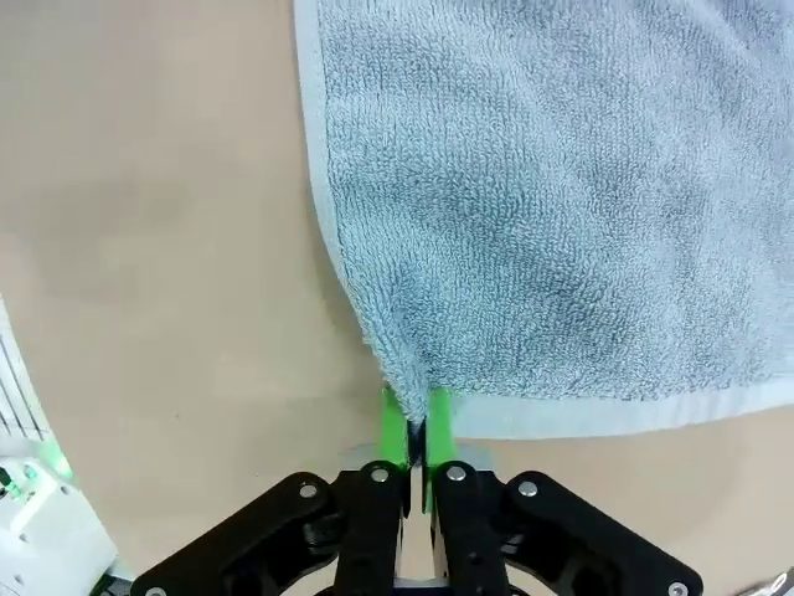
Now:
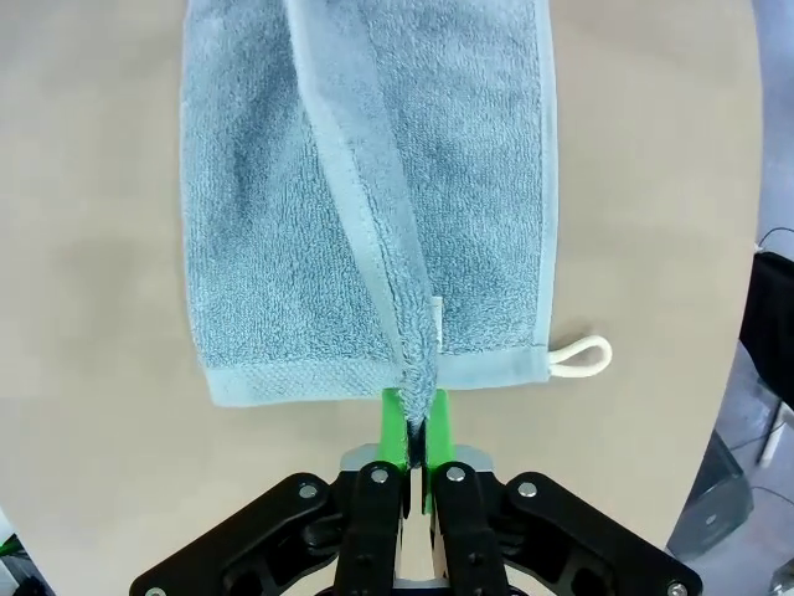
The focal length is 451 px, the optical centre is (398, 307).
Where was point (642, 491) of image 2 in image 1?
out of view
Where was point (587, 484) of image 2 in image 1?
out of view
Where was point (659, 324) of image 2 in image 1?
out of view
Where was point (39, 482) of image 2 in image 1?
hidden
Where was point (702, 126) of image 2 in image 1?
out of view
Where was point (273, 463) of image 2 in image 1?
[692, 482]
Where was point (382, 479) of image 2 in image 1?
on the gripper
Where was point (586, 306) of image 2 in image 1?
out of view
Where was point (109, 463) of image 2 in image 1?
hidden
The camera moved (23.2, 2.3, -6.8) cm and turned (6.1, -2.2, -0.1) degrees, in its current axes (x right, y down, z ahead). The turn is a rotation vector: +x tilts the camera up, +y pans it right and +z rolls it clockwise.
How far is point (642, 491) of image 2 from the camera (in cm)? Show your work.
Same point in image 1: out of view, so can't triangulate
Estimated depth: about 24.4 cm
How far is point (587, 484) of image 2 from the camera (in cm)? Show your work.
Same point in image 1: out of view, so can't triangulate
Estimated depth: about 24.1 cm
